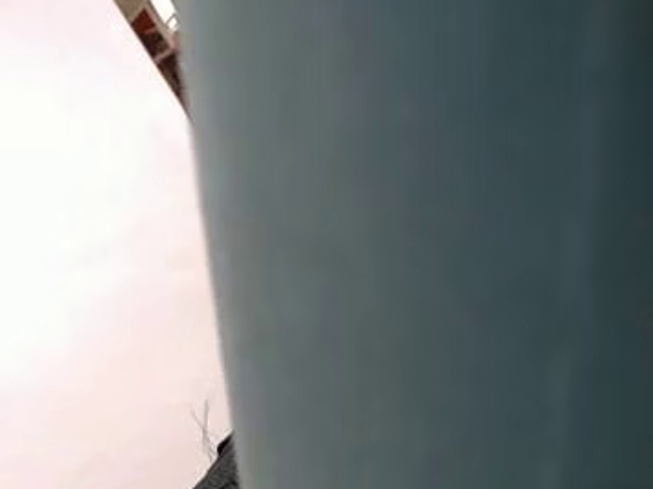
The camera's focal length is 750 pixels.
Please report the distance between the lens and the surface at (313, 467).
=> ~0.048 m
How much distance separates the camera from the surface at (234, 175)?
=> ~0.041 m
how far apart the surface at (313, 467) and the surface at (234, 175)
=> ~0.020 m
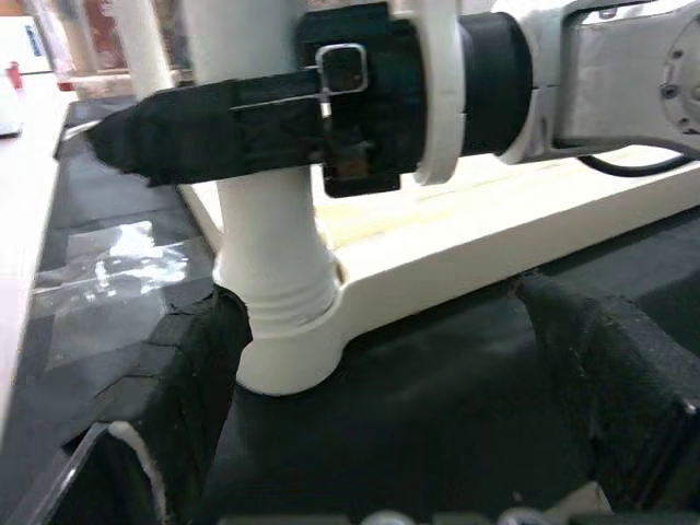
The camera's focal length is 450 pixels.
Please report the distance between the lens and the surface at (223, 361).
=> ~0.090 m
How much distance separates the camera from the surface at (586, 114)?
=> ~0.148 m
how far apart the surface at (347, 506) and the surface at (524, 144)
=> ~0.142 m
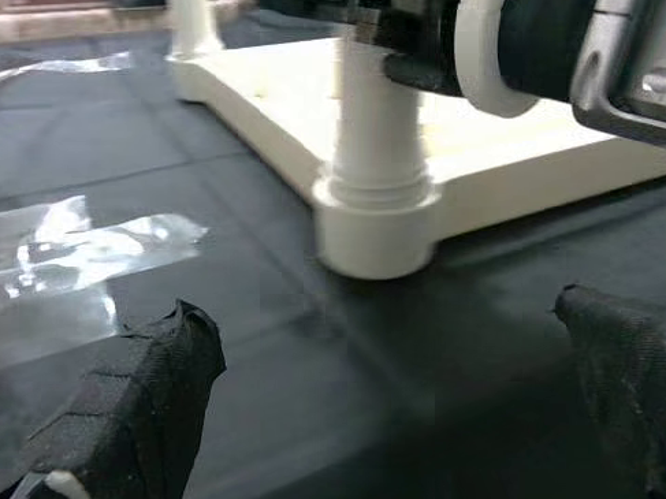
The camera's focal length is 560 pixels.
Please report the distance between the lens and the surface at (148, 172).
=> ~0.357 m
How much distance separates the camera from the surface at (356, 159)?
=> ~0.230 m
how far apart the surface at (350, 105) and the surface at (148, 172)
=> ~0.184 m
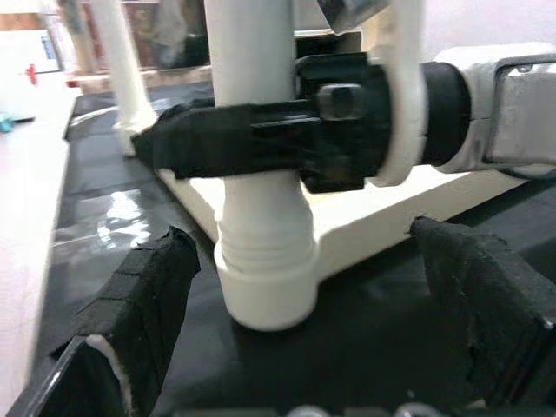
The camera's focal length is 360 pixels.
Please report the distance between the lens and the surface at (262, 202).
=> ~0.151 m
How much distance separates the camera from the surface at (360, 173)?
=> ~0.140 m
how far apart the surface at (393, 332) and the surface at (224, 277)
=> ~0.093 m
